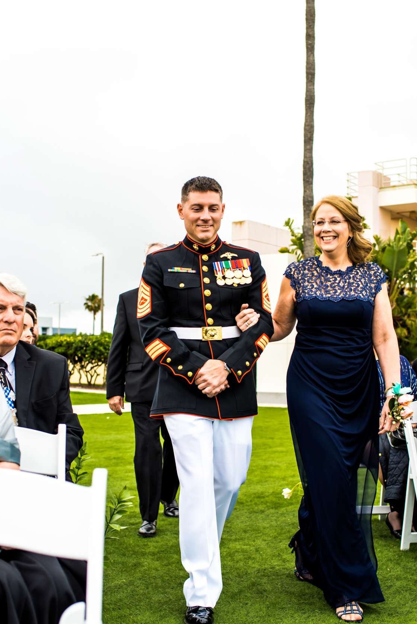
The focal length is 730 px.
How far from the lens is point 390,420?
4062mm

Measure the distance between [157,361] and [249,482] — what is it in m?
4.30

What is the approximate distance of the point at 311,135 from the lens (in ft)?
44.7

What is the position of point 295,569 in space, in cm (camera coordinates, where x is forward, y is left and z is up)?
(448, -54, -160)

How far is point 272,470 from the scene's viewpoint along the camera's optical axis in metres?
8.40

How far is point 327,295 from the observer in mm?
4077

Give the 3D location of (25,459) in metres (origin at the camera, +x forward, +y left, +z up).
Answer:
(2.98, 0.76, -0.61)

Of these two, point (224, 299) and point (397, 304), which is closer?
point (224, 299)

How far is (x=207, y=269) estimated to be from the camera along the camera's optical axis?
3874 millimetres

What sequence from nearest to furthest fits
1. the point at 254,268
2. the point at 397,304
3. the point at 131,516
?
1. the point at 254,268
2. the point at 131,516
3. the point at 397,304

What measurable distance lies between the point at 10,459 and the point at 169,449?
12.1ft

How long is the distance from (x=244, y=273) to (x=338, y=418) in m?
0.94

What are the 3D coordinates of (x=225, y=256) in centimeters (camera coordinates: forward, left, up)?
(395, -9, 30)

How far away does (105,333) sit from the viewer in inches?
1177

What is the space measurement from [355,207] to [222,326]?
1105mm

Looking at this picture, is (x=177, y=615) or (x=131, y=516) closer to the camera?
(x=177, y=615)

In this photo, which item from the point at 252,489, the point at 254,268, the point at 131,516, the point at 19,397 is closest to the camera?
the point at 19,397

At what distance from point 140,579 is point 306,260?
84.1 inches

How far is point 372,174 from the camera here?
3410 centimetres

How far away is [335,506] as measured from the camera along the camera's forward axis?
3.81 metres

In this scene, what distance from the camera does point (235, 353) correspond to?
380 cm

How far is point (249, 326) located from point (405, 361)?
2.68 m

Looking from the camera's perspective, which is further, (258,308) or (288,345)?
(288,345)
